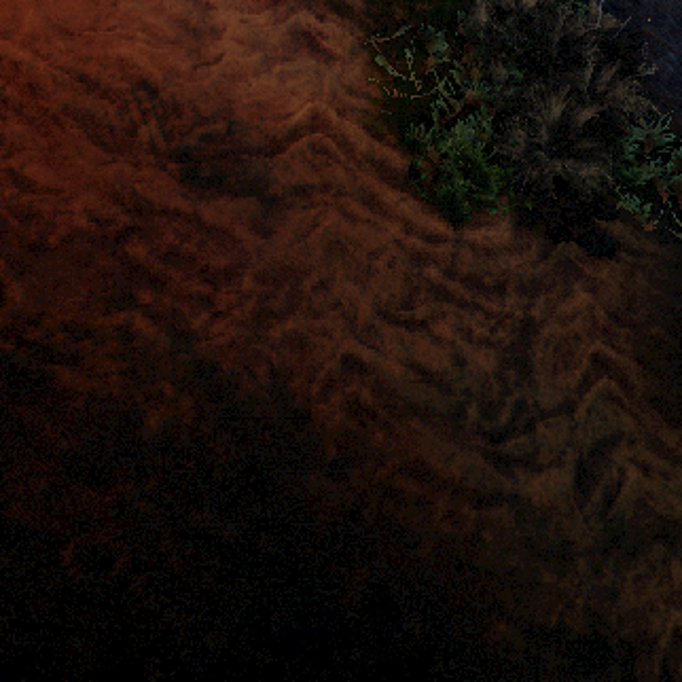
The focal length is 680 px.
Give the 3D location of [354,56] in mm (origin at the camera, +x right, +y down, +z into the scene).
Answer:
(103, -1647, 3931)

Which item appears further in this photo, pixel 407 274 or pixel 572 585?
pixel 407 274

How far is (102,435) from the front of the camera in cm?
267

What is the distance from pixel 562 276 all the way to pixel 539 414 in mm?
897

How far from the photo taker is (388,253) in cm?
341

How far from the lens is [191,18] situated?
3.66 meters

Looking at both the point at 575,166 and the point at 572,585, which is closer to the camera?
the point at 572,585

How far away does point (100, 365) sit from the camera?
2.76 m

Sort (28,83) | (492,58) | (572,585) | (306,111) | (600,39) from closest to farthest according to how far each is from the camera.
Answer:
1. (572,585)
2. (28,83)
3. (306,111)
4. (492,58)
5. (600,39)

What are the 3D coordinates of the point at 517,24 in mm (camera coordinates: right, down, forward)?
(1069, -1898, 3920)

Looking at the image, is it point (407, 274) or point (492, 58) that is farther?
point (492, 58)

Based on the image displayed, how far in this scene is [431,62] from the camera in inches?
162

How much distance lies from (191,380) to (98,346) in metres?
0.36

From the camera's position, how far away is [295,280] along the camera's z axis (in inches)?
126

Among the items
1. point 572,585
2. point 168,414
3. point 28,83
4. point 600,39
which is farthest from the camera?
point 600,39

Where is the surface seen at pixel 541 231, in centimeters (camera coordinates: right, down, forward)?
(118, -64, 382)

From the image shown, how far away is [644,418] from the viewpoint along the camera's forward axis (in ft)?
11.3

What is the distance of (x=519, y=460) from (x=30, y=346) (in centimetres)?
210

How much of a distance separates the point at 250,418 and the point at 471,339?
118 centimetres

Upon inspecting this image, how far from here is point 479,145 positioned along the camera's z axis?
12.6ft

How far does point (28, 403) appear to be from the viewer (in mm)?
2637

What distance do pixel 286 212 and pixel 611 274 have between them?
75.6 inches

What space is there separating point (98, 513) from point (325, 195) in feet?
5.88
